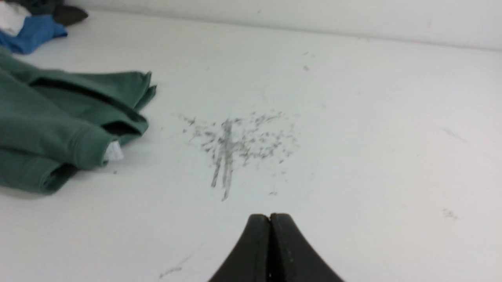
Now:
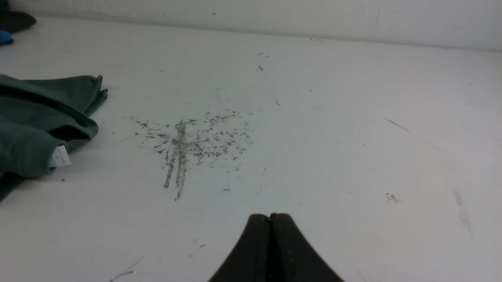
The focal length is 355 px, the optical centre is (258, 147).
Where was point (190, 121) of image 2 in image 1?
[236, 120]
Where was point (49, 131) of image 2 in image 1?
[102, 124]
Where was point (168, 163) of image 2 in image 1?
[214, 162]
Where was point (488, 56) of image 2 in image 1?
out of view
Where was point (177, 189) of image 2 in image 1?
[223, 189]
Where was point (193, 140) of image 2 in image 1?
[239, 140]
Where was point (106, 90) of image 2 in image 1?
[155, 86]
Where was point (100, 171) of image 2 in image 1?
[149, 166]
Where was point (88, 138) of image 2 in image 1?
[138, 133]
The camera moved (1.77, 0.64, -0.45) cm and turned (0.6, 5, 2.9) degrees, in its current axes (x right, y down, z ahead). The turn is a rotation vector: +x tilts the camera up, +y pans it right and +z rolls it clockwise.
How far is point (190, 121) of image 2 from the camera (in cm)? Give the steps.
Same point in image 1: (236, 120)
Lens distortion: small
With the camera's turn undone = (236, 120) rotated by (-0.6, -5, -2.9) degrees = (203, 125)
Shift in x = 203 − 190 = 13 px
Pixels from centre = 203 − 258 = -55 px
Depth = (focal length × move right − pixels from centre × move ahead) / shift = (355 × 1.77 − (-55) × (-0.45)) / 13 = (628.35 − 24.75) / 13 = 603.6 / 13 = 46.4 cm
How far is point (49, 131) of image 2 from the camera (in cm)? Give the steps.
Same point in image 1: (102, 124)
Lens distortion: small
With the camera's turn undone = (102, 124) rotated by (-0.6, -5, -2.9) degrees = (63, 136)
Shift in x = 63 − 49 = 14 px
Pixels from centre = 63 − 258 = -195 px
Depth = (focal length × move right − pixels from centre × move ahead) / shift = (355 × 1.77 − (-195) × (-0.45)) / 14 = (628.35 − 87.75) / 14 = 540.6 / 14 = 38.6 cm
